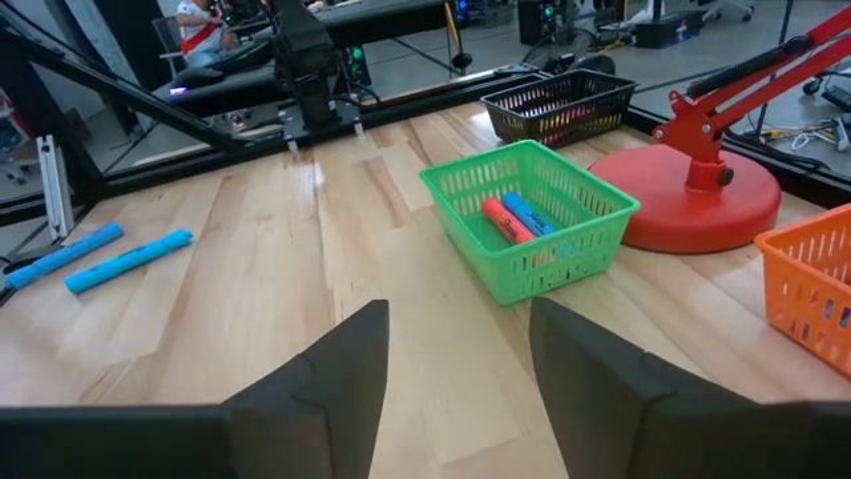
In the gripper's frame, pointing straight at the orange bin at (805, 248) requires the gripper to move down.
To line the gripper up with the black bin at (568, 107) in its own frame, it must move 2.9cm up.
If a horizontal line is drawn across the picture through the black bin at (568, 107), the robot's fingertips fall below it.
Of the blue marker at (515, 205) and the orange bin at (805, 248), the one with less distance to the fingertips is the orange bin.
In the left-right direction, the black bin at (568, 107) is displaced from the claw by 15.4cm right.
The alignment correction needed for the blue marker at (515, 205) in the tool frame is 7.2cm right and 4.8cm down.
